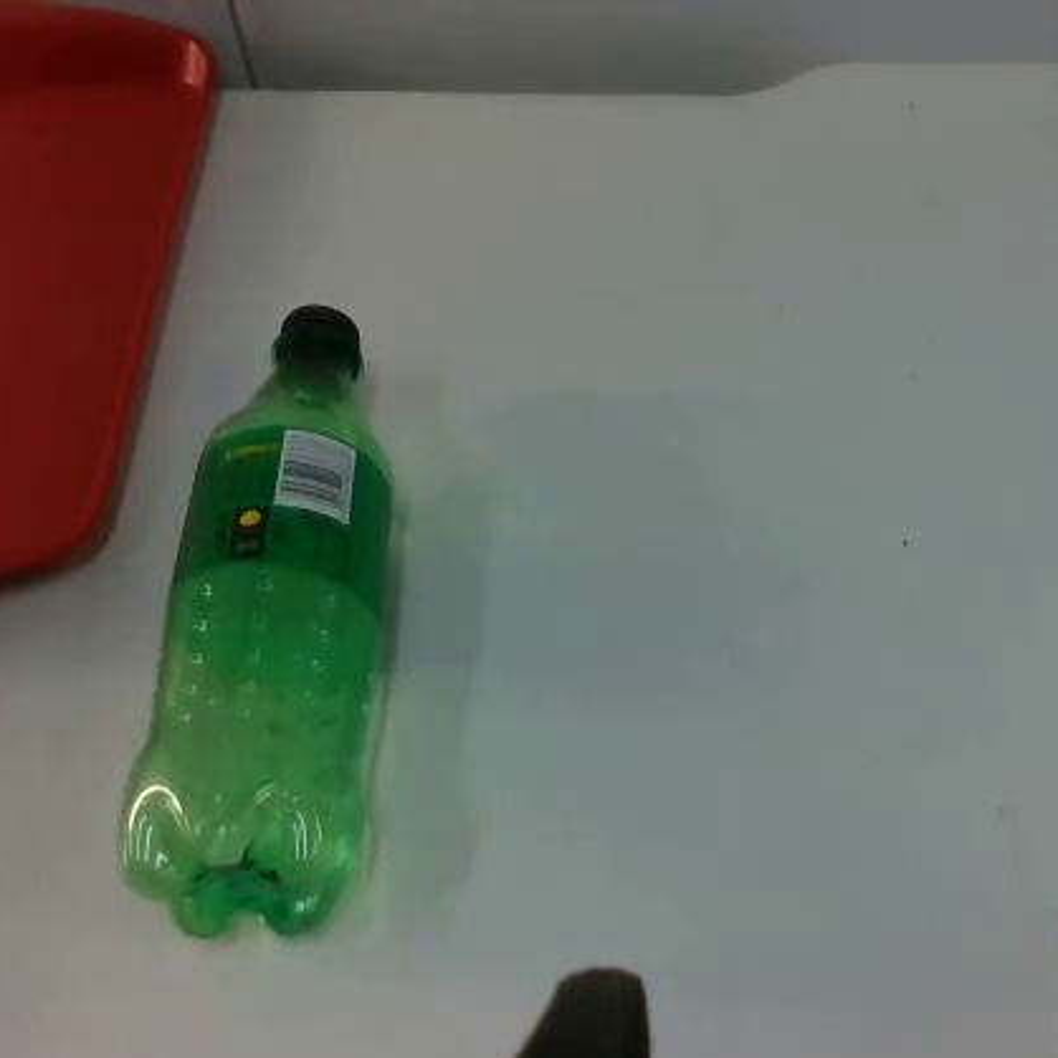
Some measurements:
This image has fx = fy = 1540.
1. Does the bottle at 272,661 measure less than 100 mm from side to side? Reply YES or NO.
YES
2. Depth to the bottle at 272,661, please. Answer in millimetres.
442 mm
